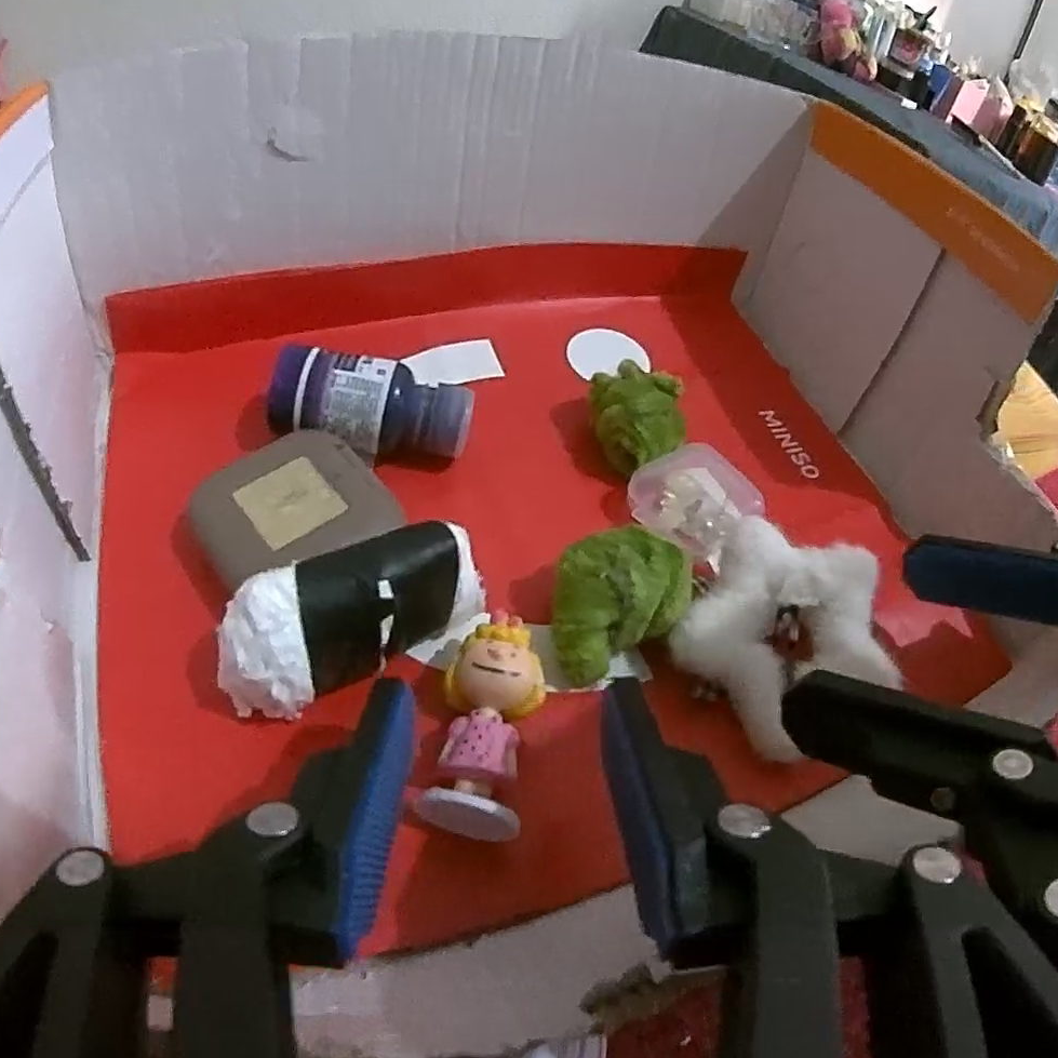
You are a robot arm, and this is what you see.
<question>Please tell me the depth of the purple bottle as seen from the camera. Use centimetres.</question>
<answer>17.6 cm</answer>
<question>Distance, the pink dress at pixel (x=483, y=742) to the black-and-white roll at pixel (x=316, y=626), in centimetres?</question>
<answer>4.1 cm</answer>
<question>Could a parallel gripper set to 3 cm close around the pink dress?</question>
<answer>yes</answer>
